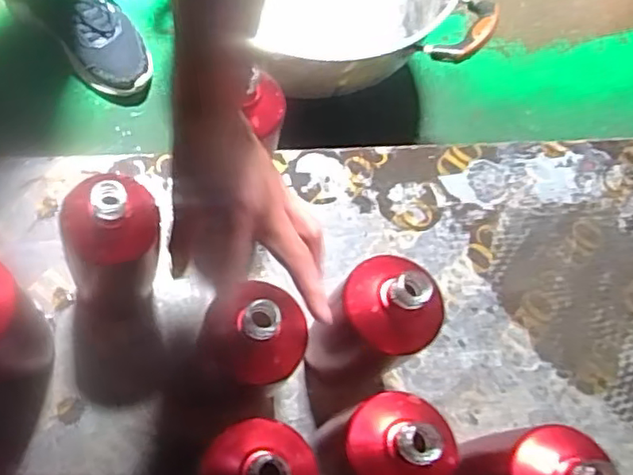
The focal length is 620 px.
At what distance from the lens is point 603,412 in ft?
2.24

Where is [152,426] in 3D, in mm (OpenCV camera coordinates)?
(-160, 184, 580)

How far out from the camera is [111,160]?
67.2 centimetres

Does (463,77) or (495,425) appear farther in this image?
(463,77)

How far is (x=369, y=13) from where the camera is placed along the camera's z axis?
891mm

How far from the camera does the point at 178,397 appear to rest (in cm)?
59.6

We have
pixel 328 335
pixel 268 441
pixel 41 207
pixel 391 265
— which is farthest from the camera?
pixel 41 207

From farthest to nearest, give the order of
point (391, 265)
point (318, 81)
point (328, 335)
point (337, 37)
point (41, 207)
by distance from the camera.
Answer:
point (337, 37) → point (318, 81) → point (41, 207) → point (328, 335) → point (391, 265)

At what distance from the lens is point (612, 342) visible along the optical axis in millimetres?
716

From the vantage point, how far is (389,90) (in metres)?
1.08

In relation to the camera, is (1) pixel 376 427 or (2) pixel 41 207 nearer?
(1) pixel 376 427

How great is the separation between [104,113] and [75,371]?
38.7cm

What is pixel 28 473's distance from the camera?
52.3 cm

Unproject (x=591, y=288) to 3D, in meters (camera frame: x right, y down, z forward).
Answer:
(0.288, 0.057, 0.739)

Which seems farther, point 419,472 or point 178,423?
point 178,423

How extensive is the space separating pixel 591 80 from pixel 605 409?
528 mm

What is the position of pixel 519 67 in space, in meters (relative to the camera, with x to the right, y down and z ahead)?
(0.285, -0.246, 0.988)

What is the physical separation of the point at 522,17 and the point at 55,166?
0.73 meters

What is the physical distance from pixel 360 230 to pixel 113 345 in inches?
11.70

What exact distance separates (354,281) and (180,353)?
21.5 centimetres

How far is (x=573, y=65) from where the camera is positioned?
40.21 inches

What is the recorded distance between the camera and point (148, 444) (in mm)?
572

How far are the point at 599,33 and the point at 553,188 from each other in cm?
40.2
